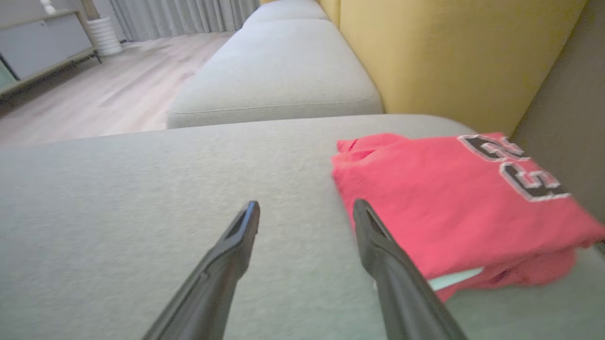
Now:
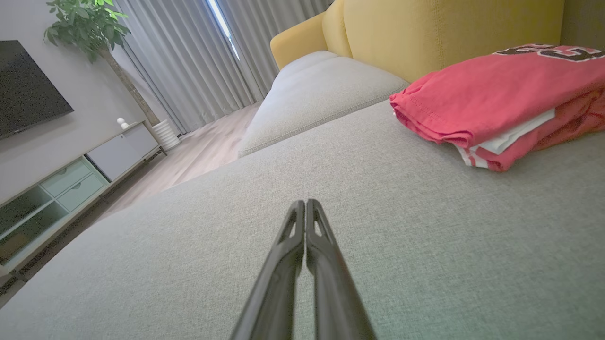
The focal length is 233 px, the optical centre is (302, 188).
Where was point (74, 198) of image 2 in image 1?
out of view
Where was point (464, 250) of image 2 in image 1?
out of view
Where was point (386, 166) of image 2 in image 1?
[298, 245]
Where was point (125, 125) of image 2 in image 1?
[50, 9]
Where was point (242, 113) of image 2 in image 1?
[206, 39]
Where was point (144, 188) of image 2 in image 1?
[62, 98]
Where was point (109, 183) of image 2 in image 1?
[17, 81]
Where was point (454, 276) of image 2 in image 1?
out of view
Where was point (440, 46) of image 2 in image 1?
[420, 72]
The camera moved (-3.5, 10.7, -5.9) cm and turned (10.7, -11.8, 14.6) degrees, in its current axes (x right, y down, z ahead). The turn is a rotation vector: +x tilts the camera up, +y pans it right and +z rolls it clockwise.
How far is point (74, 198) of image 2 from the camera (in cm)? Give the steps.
In image 1: out of view, so can't triangulate
Depth by eye ≈ 176.5 cm
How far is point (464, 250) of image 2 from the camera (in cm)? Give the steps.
In image 1: out of view, so can't triangulate
Depth by eye ≈ 15.9 cm
